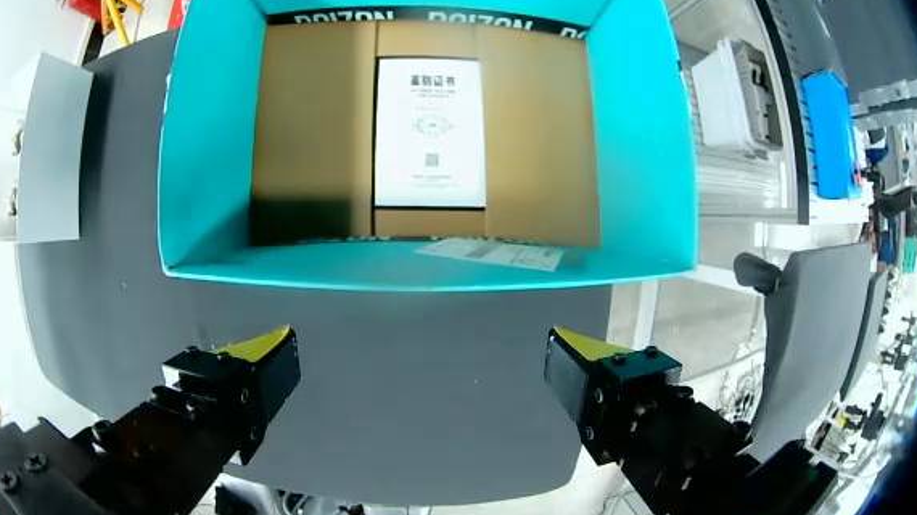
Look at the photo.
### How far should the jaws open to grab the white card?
11.3 cm

